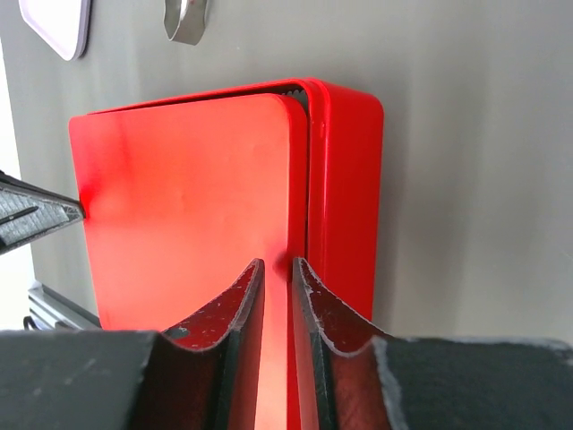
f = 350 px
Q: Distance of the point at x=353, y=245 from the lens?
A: Depth: 7.0 inches.
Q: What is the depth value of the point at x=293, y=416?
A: It's roughly 6.7 inches from the lens.
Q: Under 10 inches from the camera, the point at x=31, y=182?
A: no
